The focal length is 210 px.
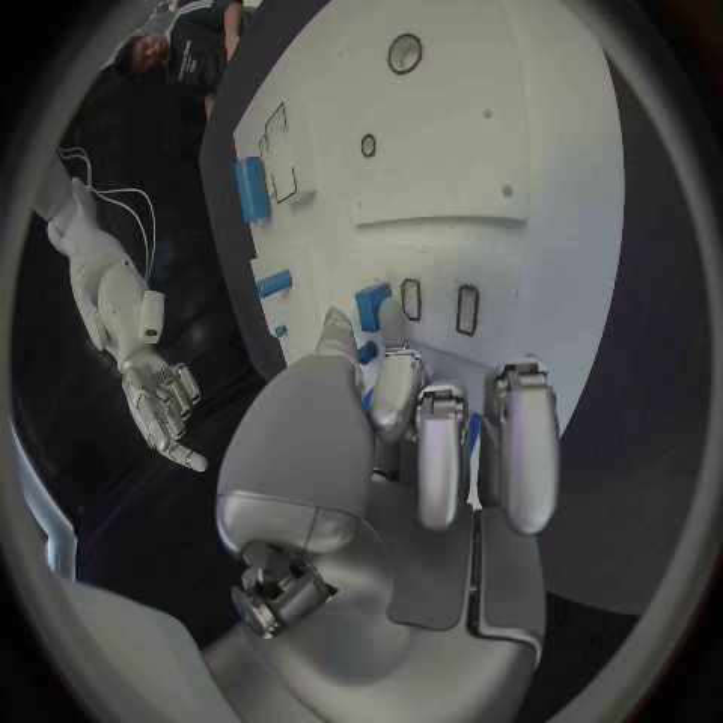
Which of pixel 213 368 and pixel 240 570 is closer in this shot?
pixel 240 570

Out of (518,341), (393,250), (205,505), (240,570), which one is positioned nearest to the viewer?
(518,341)

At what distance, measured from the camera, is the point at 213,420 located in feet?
2.804

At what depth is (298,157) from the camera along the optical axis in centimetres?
13.5

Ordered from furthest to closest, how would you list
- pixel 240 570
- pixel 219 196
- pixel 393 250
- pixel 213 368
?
pixel 213 368 → pixel 240 570 → pixel 219 196 → pixel 393 250

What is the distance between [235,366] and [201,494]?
69.7 centimetres

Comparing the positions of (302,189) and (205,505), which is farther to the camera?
(205,505)

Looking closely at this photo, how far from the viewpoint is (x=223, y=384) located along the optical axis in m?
1.080

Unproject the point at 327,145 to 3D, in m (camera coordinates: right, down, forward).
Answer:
(-0.030, -0.138, 0.128)

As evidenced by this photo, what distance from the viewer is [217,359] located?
101.4cm

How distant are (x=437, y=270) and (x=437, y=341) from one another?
0.127 feet

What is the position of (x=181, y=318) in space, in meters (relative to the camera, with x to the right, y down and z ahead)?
(-0.927, -0.174, 0.781)

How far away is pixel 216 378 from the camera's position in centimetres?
103.7

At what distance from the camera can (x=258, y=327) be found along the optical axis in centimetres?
40.6

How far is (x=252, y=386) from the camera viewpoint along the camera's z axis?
3.454 feet

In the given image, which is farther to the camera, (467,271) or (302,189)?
(302,189)

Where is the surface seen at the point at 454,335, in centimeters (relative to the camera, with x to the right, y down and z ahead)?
(5.7, -1.4, 12.4)

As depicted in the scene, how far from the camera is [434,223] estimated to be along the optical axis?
0.108m

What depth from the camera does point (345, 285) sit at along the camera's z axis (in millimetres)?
180

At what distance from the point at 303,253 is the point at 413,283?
12.4cm

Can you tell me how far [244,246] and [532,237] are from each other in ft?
1.254

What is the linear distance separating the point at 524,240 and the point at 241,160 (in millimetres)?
264

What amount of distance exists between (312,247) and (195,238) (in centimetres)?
93.9
